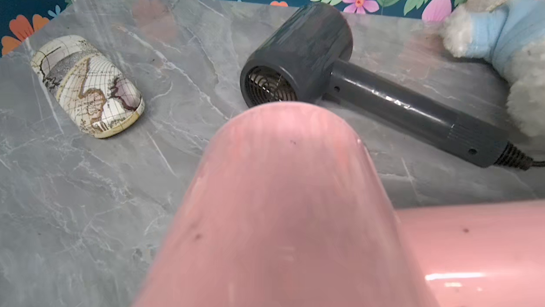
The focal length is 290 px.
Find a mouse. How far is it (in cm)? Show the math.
Pixel: (87, 86)
Edge pixels: (61, 107), (113, 63)
Span in pixels = √((113 - 61)² + (107 - 63)²) = 68 px
Real span ≈ 6.0 cm
Depth = focal length × real span / span in pixels = 290 × 6.0 / 68 = 25.6 cm
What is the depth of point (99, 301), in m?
0.19
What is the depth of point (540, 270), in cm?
9.6
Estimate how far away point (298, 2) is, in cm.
48.8
